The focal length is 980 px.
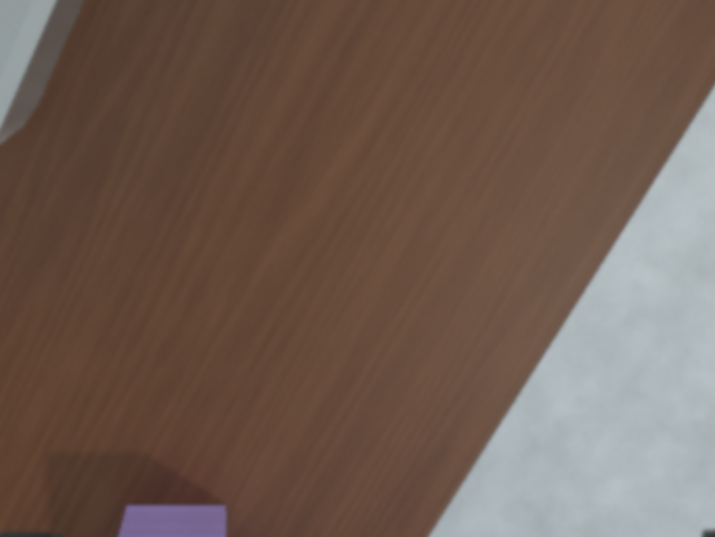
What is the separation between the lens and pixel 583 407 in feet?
3.147

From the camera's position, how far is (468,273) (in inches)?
9.05

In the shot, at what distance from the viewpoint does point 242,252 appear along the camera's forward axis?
0.224 metres

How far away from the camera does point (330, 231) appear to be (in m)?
0.224

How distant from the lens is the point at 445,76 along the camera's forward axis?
0.215 meters

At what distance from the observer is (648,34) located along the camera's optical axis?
216 mm

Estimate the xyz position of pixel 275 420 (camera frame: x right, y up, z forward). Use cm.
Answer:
(-2.0, -3.6, 23.8)

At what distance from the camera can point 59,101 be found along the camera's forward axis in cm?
21.1

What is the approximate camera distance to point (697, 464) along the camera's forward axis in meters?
0.986

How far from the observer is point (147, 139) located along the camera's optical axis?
0.704ft
